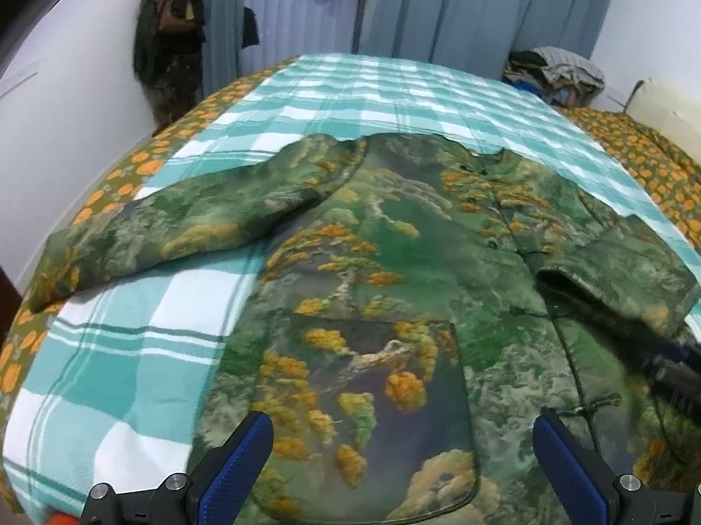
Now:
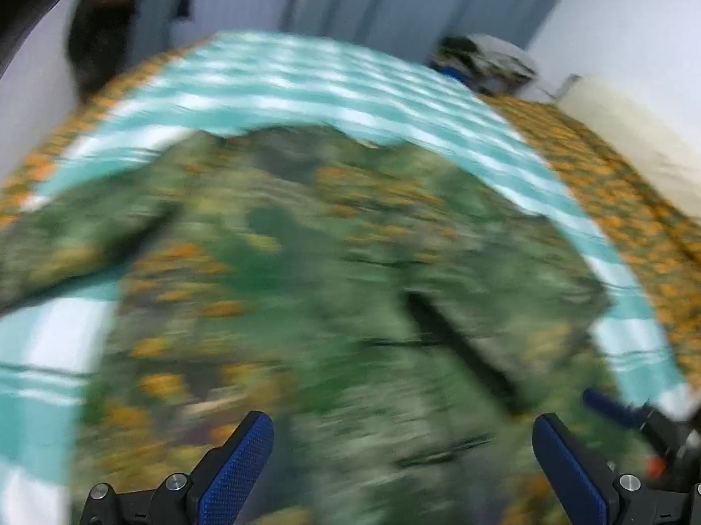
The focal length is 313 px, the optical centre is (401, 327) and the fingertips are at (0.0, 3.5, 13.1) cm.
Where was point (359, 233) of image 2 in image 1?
[487, 226]
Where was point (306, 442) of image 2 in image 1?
[471, 391]
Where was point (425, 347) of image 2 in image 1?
[557, 319]
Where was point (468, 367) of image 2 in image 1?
[594, 338]
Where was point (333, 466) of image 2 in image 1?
[494, 413]
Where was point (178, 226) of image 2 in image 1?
[319, 211]
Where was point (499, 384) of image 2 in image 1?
[622, 353]
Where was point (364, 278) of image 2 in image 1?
[499, 261]
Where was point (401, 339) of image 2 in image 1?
[539, 311]
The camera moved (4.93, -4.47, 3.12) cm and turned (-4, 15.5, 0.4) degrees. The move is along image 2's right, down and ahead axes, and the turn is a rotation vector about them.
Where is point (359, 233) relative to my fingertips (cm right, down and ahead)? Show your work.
Match in image 1: (487, 226)
Lens distortion: too large to triangulate
Estimated depth ≈ 30.2 cm
Right of the camera ≈ -4.3 cm
Down from the camera ≈ -9.4 cm
Offset = (right, down, depth) − fingertips = (-4.3, -9.4, 30.2) − (0.0, 3.5, 13.1) = (-4.3, -12.9, 17.1) cm
Is that point where the fingertips would close? no
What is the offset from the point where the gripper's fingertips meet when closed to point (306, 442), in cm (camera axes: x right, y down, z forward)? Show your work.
Match in image 1: (471, 391)
Lens distortion: too large to triangulate
Estimated depth ≈ 18.4 cm
Right of the camera ≈ -6.1 cm
Down from the camera ≈ 7.4 cm
Offset = (right, down, depth) − fingertips = (-6.1, 7.4, 18.4) − (0.0, 3.5, 13.1) = (-6.1, 3.9, 5.3) cm
Is that point where the fingertips would close? no
